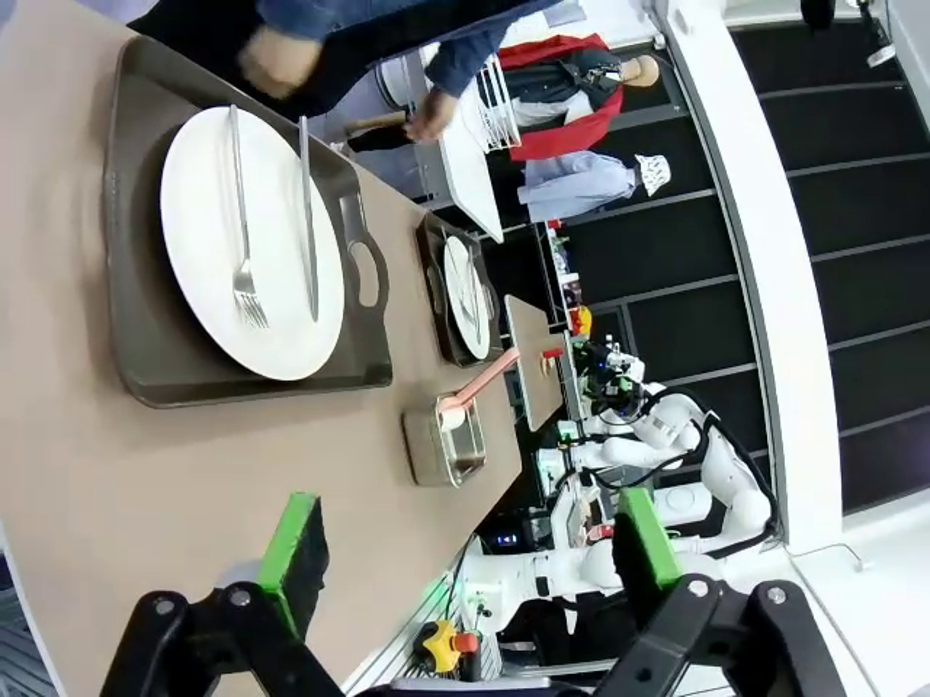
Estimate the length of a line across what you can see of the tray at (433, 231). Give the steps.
Real size: about 29.5 cm
Edges: (447, 224), (477, 363)
Apparent size = sqrt((477 - 447)^2 + (363 - 224)^2) = 142 px
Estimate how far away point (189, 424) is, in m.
0.342
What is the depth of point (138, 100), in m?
0.320
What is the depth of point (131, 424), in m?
0.290
